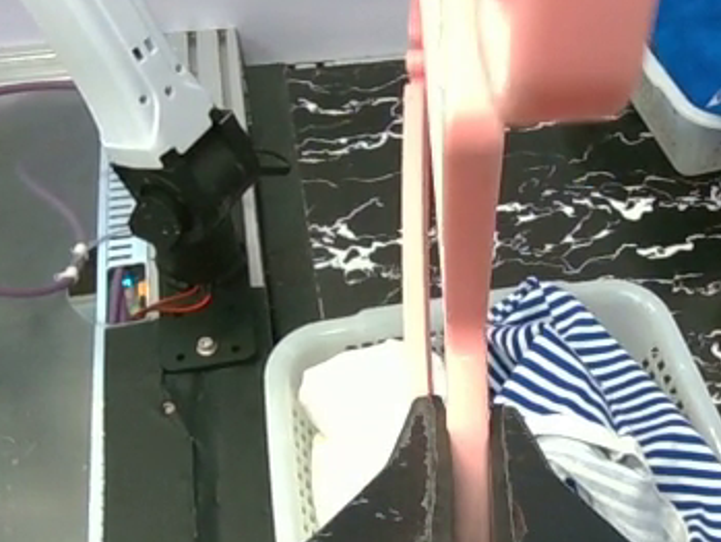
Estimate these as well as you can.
Q: Give the depth of point [265, 158] relative to the camera. (Unit: millimetres) Format: JSON
A: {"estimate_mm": 768}
Q: Verify: point [327, 19] has smaller depth from the camera than point [238, 458]. Format: JSON
A: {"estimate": false}
Q: How far would I have to move to get from point [238, 458] to point [327, 19] in a straight line in millimetres? Format: JSON
A: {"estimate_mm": 501}
Q: Is distance camera to point [581, 176] smaller than 1400mm? Format: JSON
A: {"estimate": true}
Q: In three-dimensional space, how far apart are point [251, 447] and point [581, 176] in millimetres? Format: JSON
A: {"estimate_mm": 385}
Q: Give the range difference of point [624, 170] relative to point [213, 499]. (Unit: millimetres) Format: JSON
A: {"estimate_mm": 180}
Q: Estimate depth: point [251, 447]. (Unit: millimetres) Format: JSON
A: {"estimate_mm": 583}
